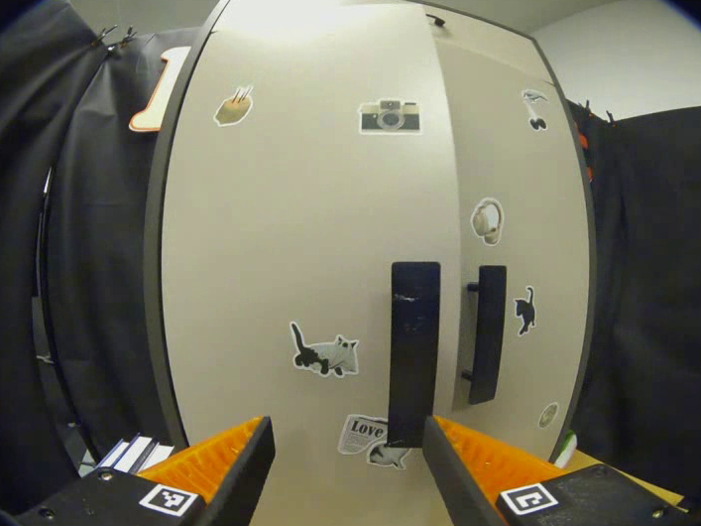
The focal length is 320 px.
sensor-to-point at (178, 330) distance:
23.0 cm
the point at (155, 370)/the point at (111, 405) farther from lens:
the point at (111, 405)
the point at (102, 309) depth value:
52.4 cm
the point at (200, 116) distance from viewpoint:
23.8 cm
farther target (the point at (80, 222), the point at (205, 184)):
the point at (80, 222)
